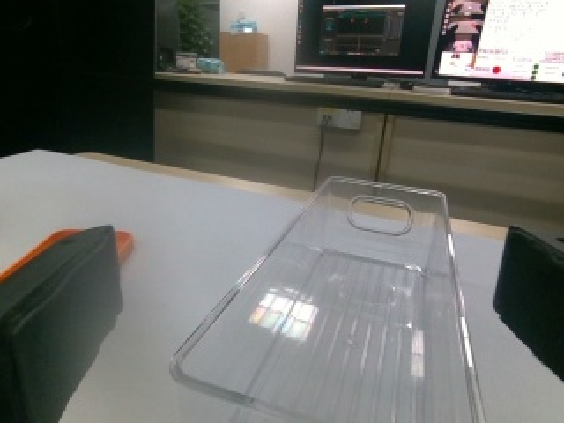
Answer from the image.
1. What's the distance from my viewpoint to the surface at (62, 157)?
The distance between the camera and the surface at (62, 157) comes out to 60.1 centimetres.
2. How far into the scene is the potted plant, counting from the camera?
Along the camera's viewing axis, the potted plant is 268.2 centimetres out.
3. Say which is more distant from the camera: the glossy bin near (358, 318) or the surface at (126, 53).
Of the pair the glossy bin near (358, 318) and the surface at (126, 53), the one farther out is the surface at (126, 53).
